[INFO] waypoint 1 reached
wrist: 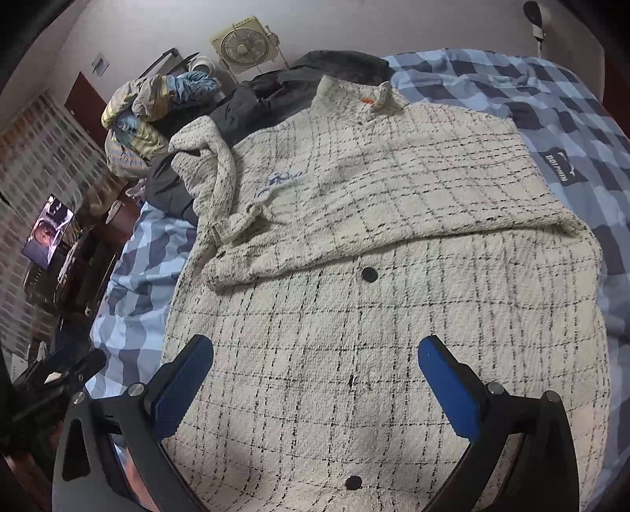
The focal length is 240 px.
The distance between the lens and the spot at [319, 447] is 21.2 cm.
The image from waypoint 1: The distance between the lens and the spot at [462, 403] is 6.7 cm.
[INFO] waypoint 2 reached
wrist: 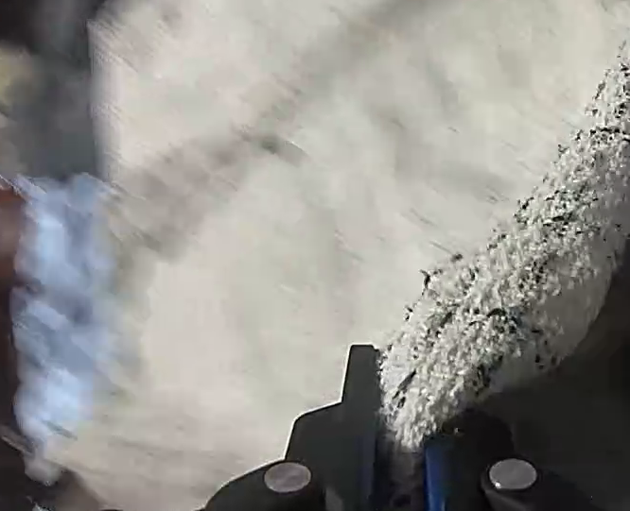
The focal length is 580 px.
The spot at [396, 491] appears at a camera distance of 9.0 cm.
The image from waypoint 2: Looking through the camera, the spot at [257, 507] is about 7.3 cm away.
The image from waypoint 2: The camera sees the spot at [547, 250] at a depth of 10.6 cm.
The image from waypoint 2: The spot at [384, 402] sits 9.9 cm from the camera.
